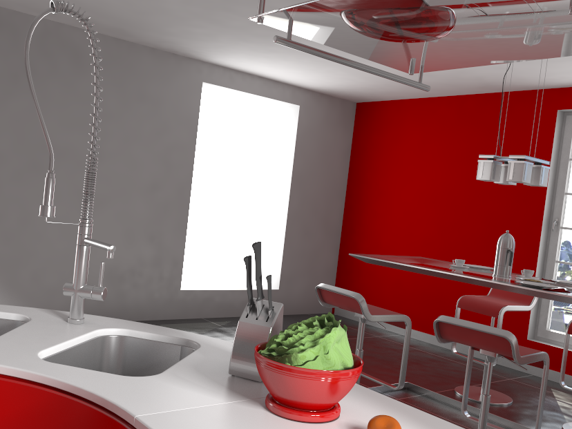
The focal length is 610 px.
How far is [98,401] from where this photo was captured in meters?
1.22

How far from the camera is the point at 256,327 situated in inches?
57.5

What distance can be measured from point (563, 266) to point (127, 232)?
13.1ft

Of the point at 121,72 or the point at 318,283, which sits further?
the point at 318,283

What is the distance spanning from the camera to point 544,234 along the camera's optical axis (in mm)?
5697

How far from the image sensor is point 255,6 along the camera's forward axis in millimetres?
4182

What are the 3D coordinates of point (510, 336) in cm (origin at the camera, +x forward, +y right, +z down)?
(269, 97, 53)

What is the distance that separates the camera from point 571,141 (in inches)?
222

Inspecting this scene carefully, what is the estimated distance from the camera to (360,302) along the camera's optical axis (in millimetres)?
3329

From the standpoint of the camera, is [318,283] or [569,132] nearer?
[569,132]

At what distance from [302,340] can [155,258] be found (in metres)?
4.89

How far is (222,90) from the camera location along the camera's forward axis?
21.3ft

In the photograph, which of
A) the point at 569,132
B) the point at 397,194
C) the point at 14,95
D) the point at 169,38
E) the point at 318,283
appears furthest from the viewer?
the point at 318,283

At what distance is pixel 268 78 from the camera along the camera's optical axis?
6608 millimetres

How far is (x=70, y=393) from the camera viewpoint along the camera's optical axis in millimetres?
1284

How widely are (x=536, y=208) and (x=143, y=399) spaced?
5198mm

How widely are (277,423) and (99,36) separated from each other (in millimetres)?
4925

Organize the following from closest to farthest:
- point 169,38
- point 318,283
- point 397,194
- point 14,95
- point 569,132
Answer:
point 14,95 → point 169,38 → point 569,132 → point 397,194 → point 318,283

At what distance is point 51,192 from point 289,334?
2.79 feet

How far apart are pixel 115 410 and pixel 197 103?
203 inches

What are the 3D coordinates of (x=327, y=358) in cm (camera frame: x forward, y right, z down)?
(121, 8, 28)

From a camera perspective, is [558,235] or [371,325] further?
[371,325]

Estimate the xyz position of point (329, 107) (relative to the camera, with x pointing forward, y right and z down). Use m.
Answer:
(7.25, 0.51, -1.26)
